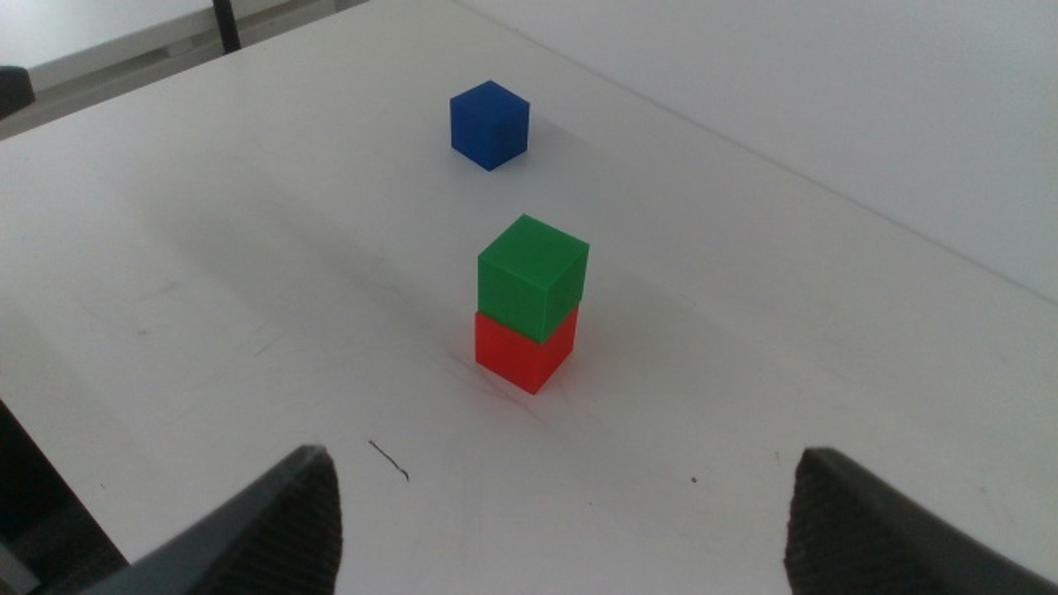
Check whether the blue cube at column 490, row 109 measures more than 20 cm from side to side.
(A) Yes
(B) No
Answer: B
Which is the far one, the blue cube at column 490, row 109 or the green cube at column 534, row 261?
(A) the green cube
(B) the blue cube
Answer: B
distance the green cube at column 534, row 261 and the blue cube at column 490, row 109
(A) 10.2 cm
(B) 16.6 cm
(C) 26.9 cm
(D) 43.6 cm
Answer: C
